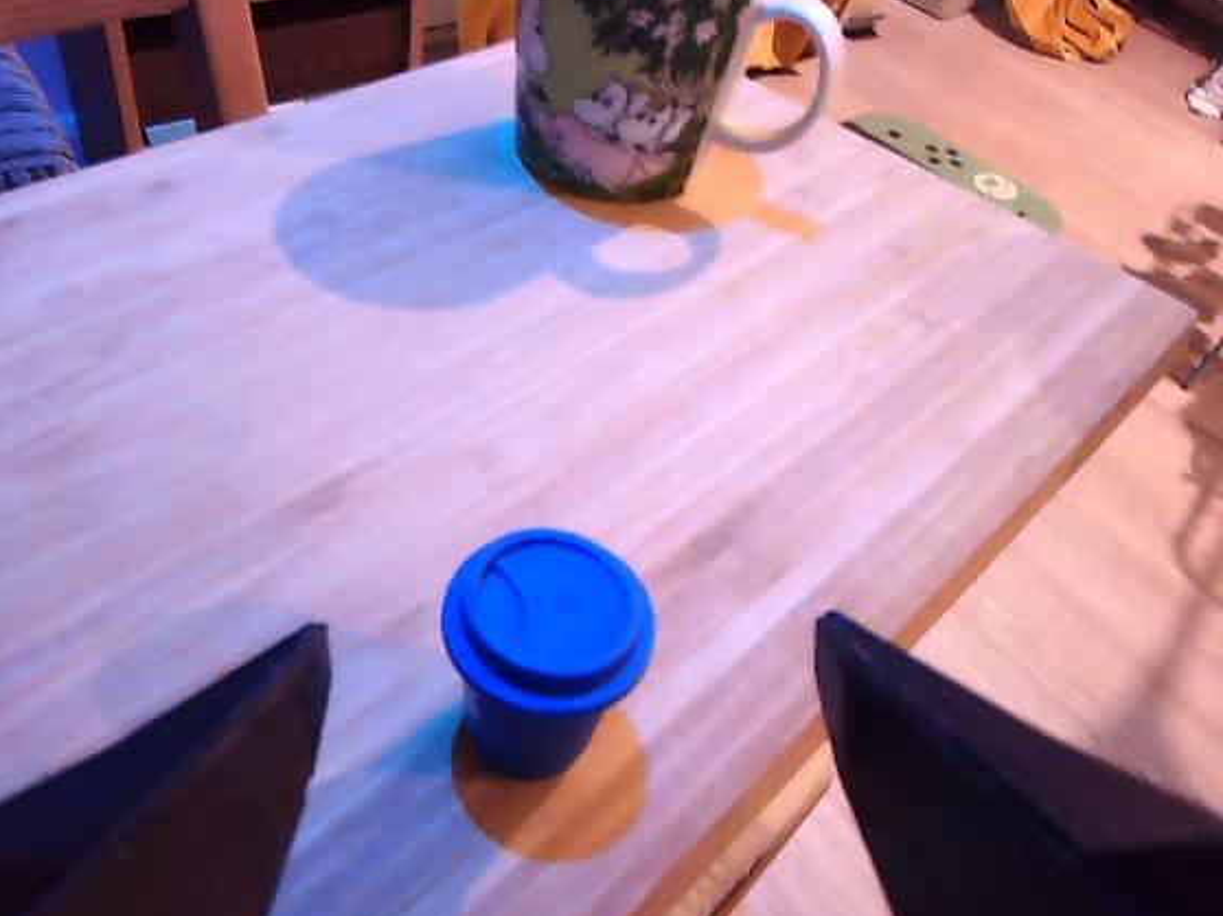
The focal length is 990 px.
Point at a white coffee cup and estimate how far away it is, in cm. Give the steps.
Pixel: (643, 38)
Edges: (516, 49), (842, 49)
Span in the image = 842 − 516 = 326 px
Physical span ≈ 10.2 cm
Distance = focal length × physical span / span in the image = 990 × 10.2 / 326 = 31.0 cm
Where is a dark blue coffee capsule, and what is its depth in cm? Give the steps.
Pixel: (544, 651)
Edges: (452, 579), (610, 708)
Span in the image = √((610 − 452)² + (708 − 579)²) = 204 px
Physical span ≈ 3.5 cm
Distance = focal length × physical span / span in the image = 990 × 3.5 / 204 = 17.0 cm
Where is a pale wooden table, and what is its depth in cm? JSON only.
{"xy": [152, 399], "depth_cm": 25.1}
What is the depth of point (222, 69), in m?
0.503
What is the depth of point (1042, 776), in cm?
8.5
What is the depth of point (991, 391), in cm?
29.1
